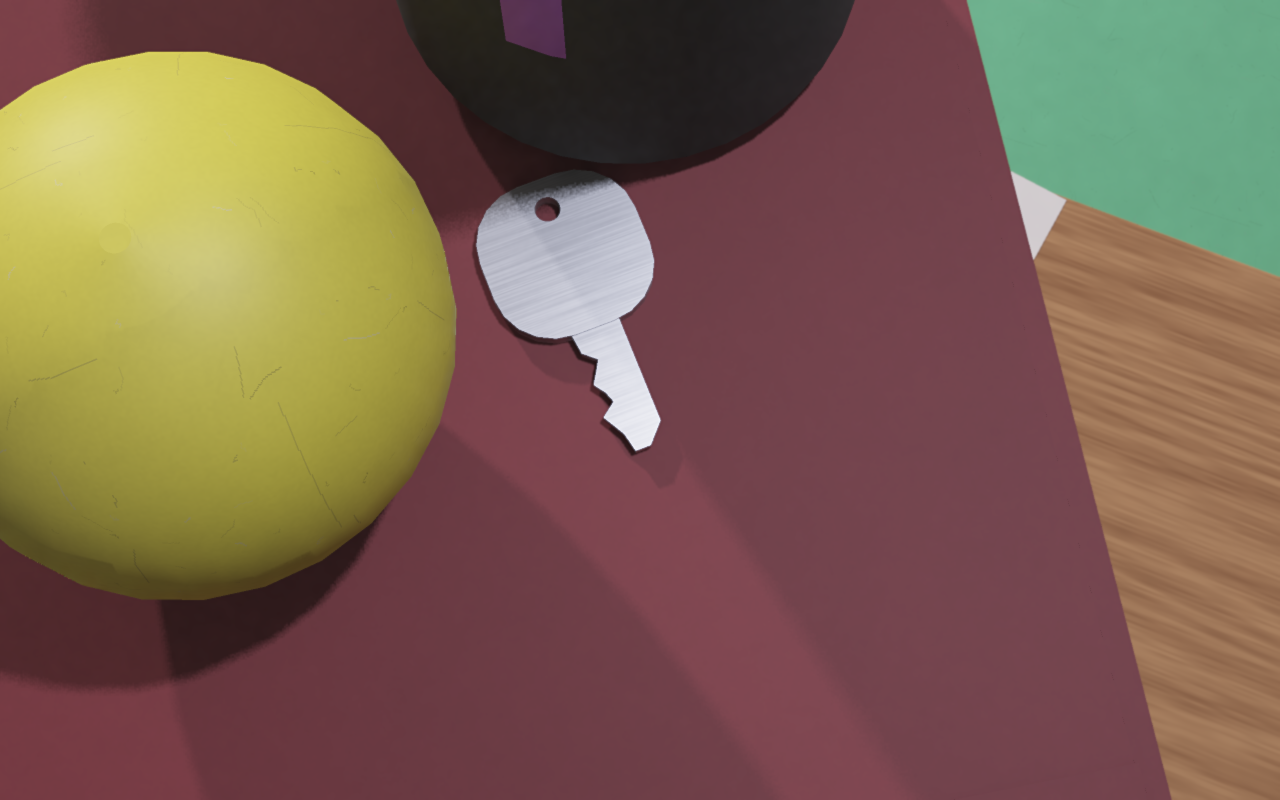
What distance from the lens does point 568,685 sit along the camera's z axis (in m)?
0.297

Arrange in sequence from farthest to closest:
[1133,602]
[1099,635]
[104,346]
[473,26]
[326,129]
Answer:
[1133,602], [1099,635], [473,26], [326,129], [104,346]

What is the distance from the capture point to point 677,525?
30.3 cm

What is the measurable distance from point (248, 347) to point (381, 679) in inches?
2.95

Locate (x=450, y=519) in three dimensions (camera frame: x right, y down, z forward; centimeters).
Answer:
(-2.8, 1.8, 30.3)

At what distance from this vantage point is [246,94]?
9.94 inches

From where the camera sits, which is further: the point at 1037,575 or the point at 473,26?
the point at 1037,575

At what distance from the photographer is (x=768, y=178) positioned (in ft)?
1.038

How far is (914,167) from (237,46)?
10.9cm

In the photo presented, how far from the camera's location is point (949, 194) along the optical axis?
316 mm

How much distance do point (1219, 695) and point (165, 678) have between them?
0.664 m

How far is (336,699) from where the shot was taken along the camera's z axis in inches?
11.66

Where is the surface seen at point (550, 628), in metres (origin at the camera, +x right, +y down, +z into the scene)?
(-0.013, 0.034, 0.299)

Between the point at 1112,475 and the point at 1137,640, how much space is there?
2.89 inches

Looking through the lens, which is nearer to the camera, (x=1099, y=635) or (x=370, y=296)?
(x=370, y=296)

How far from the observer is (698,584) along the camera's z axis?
300 millimetres

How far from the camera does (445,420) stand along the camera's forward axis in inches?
12.07
